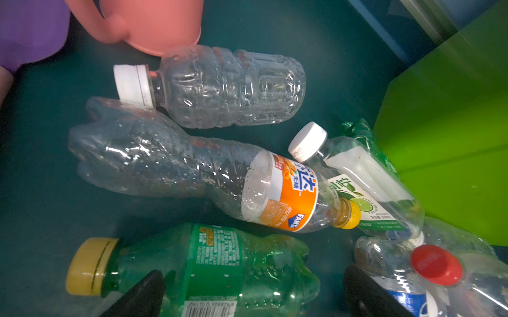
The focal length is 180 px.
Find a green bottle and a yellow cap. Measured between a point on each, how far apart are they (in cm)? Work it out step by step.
Green bottle: at (231, 273), depth ≈ 10.9 cm
Yellow cap: at (85, 273), depth ≈ 9.6 cm
Difference in the image plane ≈ 7.8 cm
Depth difference = 10.9 - 9.6 = 1.3 cm
Total distance = √(difference in the image plane² + depth difference²) = √(7.8² + 1.3²) = 7.9 cm
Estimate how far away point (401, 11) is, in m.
0.342
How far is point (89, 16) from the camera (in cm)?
12.6
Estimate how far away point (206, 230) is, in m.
0.122
